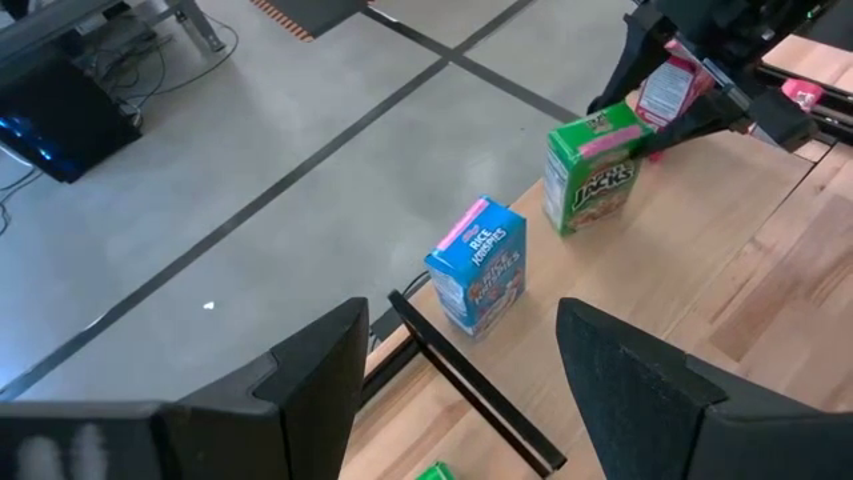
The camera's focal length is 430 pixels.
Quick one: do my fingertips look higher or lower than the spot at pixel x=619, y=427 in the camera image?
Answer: higher
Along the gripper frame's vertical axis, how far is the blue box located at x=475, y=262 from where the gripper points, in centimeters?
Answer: down by 6.2 cm
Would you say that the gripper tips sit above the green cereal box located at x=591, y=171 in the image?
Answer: no
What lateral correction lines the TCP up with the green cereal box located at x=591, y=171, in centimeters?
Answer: right by 12.6 cm
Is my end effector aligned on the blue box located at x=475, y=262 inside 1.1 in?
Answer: no
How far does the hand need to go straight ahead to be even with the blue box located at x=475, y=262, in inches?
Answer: about 7.4 in
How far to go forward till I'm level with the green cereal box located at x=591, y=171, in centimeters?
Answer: about 26.7 cm
